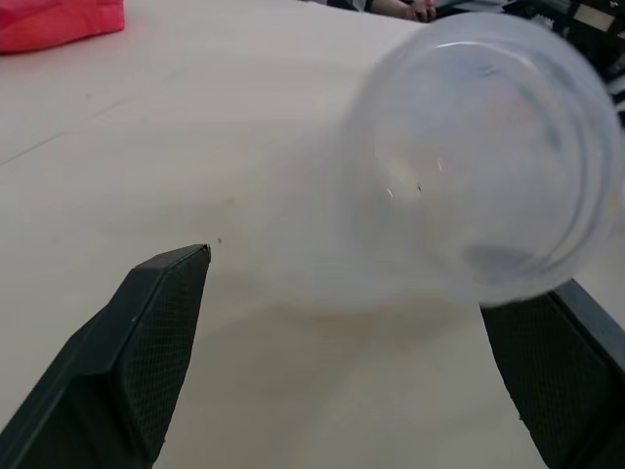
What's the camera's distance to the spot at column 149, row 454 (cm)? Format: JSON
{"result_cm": 6.5}
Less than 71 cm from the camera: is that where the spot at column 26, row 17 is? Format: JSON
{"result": true}
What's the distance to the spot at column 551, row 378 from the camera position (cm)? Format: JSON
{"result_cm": 6.8}
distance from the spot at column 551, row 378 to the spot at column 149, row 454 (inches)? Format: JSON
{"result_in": 2.8}
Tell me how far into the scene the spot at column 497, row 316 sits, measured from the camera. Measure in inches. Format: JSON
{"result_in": 3.3}
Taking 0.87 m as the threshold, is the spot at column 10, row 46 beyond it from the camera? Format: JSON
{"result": false}
